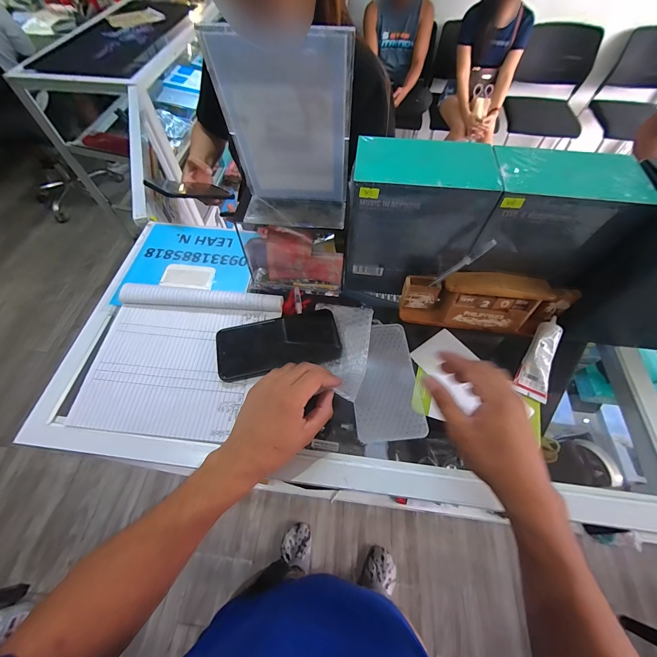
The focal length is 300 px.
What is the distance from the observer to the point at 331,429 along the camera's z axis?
1.929 feet

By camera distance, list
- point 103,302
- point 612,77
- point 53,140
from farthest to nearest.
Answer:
point 612,77, point 53,140, point 103,302

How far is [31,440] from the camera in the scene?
362mm

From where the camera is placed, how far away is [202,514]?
28.3 centimetres

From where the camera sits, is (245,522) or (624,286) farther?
(245,522)

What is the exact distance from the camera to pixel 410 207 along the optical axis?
347 millimetres

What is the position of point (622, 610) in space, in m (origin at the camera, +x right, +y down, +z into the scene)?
(1.000, 0.959, 1.016)

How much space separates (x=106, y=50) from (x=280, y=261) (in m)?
1.169

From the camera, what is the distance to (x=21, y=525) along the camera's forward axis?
1.106m

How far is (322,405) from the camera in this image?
346mm

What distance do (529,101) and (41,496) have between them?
11.265 feet

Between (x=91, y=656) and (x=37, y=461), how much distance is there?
1352 mm

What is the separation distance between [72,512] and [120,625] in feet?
4.128

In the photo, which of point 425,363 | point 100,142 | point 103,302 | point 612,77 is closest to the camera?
point 425,363

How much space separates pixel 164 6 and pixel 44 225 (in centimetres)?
145.0

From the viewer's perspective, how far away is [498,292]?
394mm

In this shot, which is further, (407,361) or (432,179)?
(407,361)

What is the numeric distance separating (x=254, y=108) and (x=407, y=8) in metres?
2.083

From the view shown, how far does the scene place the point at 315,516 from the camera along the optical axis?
3.883ft

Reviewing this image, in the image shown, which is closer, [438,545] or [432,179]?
[432,179]

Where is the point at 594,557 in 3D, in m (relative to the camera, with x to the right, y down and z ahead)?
(0.923, 0.795, 1.037)

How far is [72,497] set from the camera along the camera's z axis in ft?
3.813

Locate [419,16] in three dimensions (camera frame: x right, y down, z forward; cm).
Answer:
(49.7, -170.1, 162.6)
